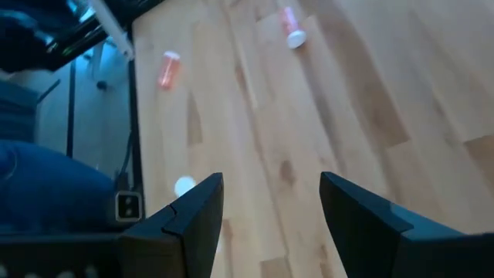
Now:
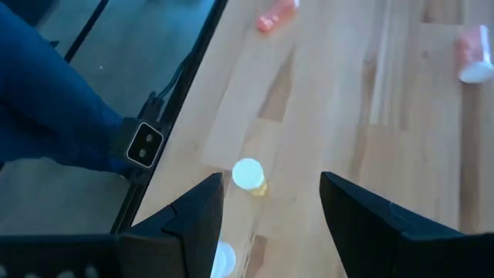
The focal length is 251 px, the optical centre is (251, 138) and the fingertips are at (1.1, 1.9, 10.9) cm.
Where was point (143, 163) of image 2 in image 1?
[133, 216]
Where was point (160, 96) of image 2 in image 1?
[123, 170]
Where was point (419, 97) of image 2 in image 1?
[275, 73]
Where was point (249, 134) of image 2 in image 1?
[189, 161]
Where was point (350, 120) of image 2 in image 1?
[242, 114]
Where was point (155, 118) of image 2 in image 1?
[127, 187]
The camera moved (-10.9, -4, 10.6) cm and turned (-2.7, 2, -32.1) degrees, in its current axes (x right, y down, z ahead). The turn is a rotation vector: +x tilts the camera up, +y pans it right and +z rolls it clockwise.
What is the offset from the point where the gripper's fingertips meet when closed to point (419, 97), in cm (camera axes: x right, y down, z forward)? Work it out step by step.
In image 1: (275, 73)
Lens distortion: small
Corrected for the turn = (275, 73) rotated by (2.7, -2, 32.1) degrees = (301, 82)
Parallax in x = 301 - 419 = -118 px
Pixels from centre = 301 - 251 = 50 px
Depth = (focal length * move right - pixels from centre * move ahead) / parallax = (251 * (-10.9) - 50 * 10.6) / (-118) = (-2735.9 - 530) / (-118) = -3265.9 / (-118) = 27.7 cm
Right of the camera ≈ 18.7 cm
Down from the camera ≈ -4.6 cm
From the fingertips = (right, down, depth) - fingertips = (18.7, -4.6, 27.7) - (1.1, 1.9, 10.9) = (17.6, -6.5, 16.8) cm
Is that point where the fingertips would close? no
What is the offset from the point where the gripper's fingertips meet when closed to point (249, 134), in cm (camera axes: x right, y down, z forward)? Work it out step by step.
In image 1: (189, 161)
Lens distortion: small
Corrected for the turn = (189, 161) rotated by (2.7, -2, 32.1) degrees = (181, 111)
Parallax in x = 181 - 249 = -68 px
Pixels from centre = 181 - 251 = -70 px
Depth = (focal length * move right - pixels from centre * move ahead) / parallax = (251 * (-10.9) - (-70) * 10.6) / (-68) = (-2735.9 - (-742)) / (-68) = -1993.9 / (-68) = 29.3 cm
Right of the camera = (x - centre x) * depth / focal length = (249 - 251) * 29.3 / 251 = -0.2 cm
Down from the camera = (y - centre y) * depth / focal length = (134 - 138) * 29.3 / 251 = -0.5 cm
From the fingertips = (right, down, depth) - fingertips = (-0.2, -0.5, 29.3) - (1.1, 1.9, 10.9) = (-1.3, -2.4, 18.4) cm
Is that point where the fingertips would close? no
